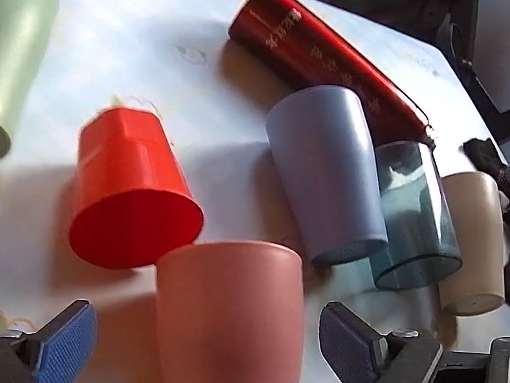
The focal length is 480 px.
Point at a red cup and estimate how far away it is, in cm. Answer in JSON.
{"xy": [131, 196], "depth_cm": 20.3}
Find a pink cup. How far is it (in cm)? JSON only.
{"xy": [229, 340], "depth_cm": 16.5}
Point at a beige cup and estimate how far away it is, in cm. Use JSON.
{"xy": [470, 243], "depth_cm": 32.5}
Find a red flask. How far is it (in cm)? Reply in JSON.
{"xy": [318, 61], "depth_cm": 36.4}
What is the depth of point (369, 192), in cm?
28.5
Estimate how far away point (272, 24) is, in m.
0.362
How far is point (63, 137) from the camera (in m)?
0.272
